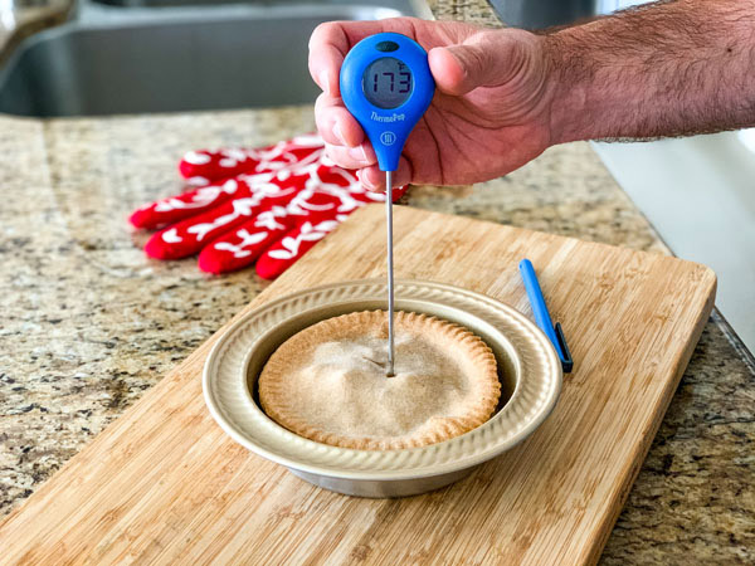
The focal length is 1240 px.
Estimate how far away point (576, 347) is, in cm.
73.0
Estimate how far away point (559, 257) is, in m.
0.83
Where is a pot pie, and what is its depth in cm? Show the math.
Location: (361, 389)
Opposite edges: (258, 384), (497, 379)
Size in pixels = √((497 - 258)² + (384 - 379)²) = 239 px
Physical size ≈ 12.5 cm
Distance = focal length × physical size / size in pixels = 1240 × 12.5 / 239 = 64.9 cm
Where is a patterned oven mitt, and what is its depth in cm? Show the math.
Location: (253, 208)
Opposite edges: (135, 225), (404, 188)
Size in pixels = √((404 - 135)² + (225 - 188)²) = 272 px
Physical size ≈ 20.4 cm
Distance = focal length × physical size / size in pixels = 1240 × 20.4 / 272 = 93.0 cm
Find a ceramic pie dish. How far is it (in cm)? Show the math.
Location: (381, 466)
Opposite edges: (205, 390), (560, 385)
Size in pixels = √((560 - 205)² + (390 - 385)²) = 355 px
Physical size ≈ 18.0 cm
Distance = focal length × physical size / size in pixels = 1240 × 18.0 / 355 = 62.9 cm
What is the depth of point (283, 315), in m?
0.70
